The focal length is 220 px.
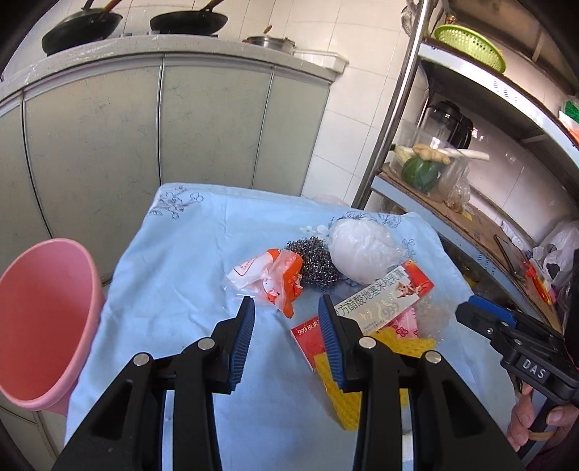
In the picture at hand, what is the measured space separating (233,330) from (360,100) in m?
1.039

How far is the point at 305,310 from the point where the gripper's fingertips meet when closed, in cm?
9.3

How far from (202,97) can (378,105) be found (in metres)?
0.702

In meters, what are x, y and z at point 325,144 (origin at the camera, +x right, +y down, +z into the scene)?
(0.186, -0.504, 1.018)

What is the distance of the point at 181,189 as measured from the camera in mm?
303

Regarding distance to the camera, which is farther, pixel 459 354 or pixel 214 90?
pixel 214 90

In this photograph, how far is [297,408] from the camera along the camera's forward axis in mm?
141

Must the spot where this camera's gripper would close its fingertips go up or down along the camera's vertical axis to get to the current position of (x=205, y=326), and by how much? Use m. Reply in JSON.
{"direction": "down", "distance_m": 0.036}

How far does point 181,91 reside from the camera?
451 mm

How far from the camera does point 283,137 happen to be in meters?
0.865

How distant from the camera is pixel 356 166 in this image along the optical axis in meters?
0.965

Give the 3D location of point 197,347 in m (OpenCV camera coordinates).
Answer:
(-0.034, 0.038, 0.073)

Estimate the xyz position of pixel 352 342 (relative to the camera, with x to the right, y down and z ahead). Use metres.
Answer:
(0.026, 0.039, 0.082)

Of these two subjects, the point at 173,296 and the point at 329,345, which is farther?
the point at 173,296

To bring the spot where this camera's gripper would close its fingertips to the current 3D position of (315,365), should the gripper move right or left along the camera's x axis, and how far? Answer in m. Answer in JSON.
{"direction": "right", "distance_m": 0.021}

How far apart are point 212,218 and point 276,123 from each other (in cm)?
67.7

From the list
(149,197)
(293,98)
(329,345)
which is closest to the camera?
(329,345)

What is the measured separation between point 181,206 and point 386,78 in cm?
94.0

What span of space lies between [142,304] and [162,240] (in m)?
0.087

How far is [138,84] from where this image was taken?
34.7 cm

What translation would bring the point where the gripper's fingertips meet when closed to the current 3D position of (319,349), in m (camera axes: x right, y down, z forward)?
(0.025, 0.046, 0.031)

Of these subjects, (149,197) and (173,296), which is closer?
(173,296)

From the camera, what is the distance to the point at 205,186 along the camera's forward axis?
327 millimetres

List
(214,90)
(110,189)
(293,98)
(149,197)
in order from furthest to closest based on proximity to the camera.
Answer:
(293,98)
(149,197)
(214,90)
(110,189)

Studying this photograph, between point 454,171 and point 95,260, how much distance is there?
1106 mm

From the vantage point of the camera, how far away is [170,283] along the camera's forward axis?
20.1 centimetres

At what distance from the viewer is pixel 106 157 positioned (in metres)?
0.403
